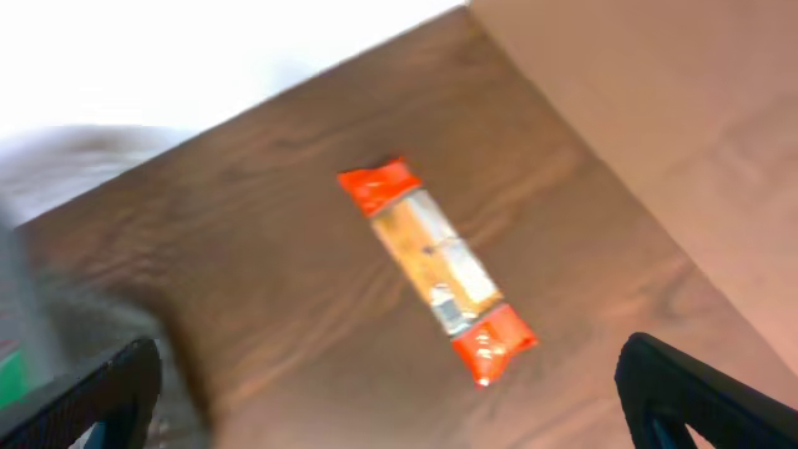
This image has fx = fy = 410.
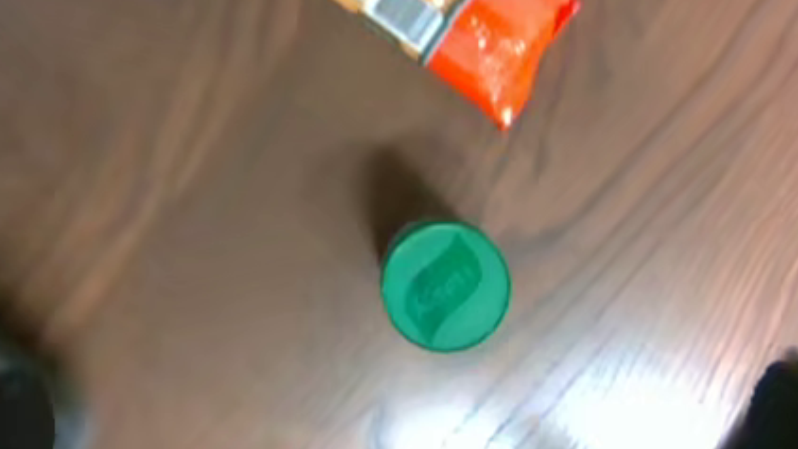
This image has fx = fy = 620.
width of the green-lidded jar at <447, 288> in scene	6.5 centimetres
